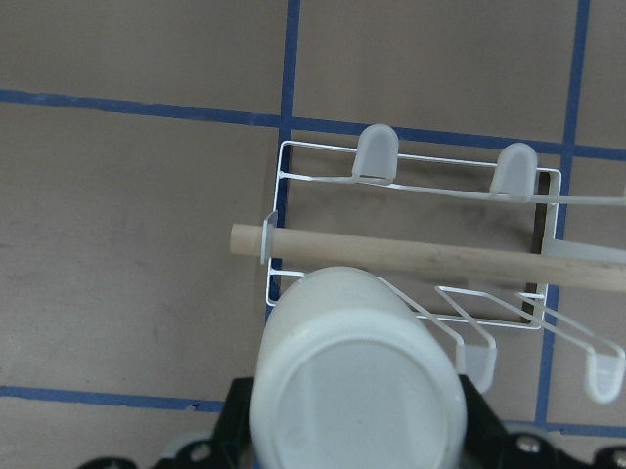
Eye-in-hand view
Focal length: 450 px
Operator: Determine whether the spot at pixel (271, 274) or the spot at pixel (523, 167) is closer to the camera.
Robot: spot at pixel (523, 167)
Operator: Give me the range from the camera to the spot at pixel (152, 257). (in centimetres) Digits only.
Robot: 37
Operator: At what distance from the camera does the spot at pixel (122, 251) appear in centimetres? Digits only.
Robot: 37
